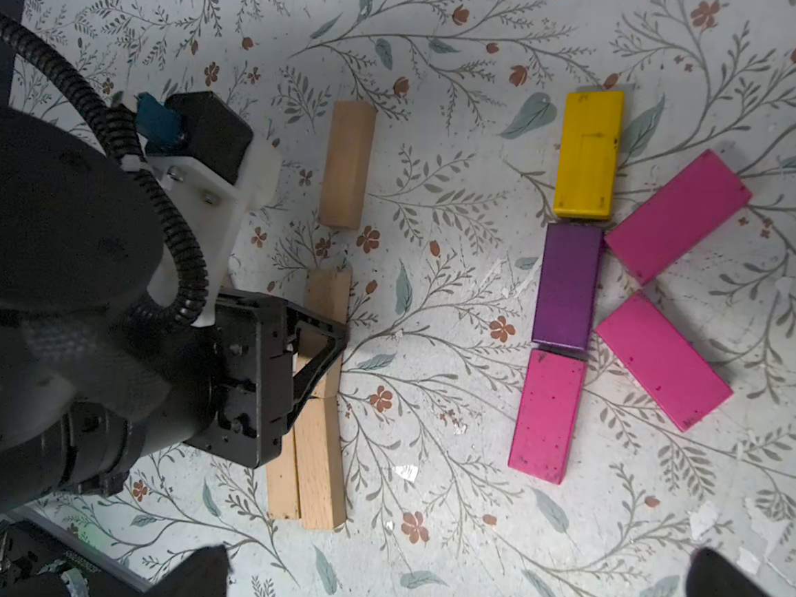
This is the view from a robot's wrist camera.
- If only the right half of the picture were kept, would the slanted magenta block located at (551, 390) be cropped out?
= no
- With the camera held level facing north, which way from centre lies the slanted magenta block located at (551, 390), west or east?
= east
